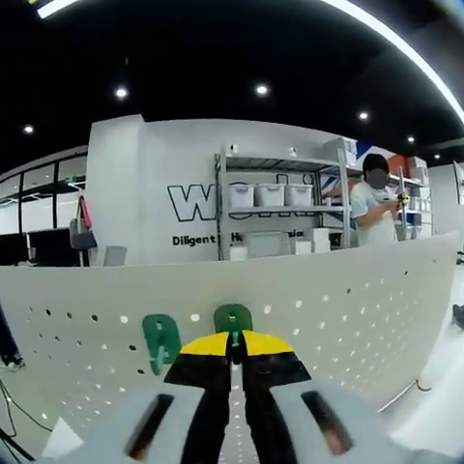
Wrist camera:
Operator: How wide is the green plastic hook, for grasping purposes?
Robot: roughly 2.5 centimetres
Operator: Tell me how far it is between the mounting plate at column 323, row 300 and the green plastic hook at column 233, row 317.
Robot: roughly 7.7 centimetres
